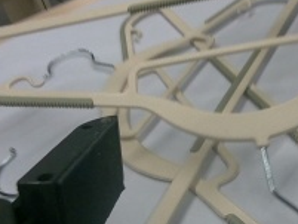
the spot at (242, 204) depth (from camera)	0.19 m
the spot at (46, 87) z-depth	0.33 m
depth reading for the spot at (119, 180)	0.10 m
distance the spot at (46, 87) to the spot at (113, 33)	0.11 m
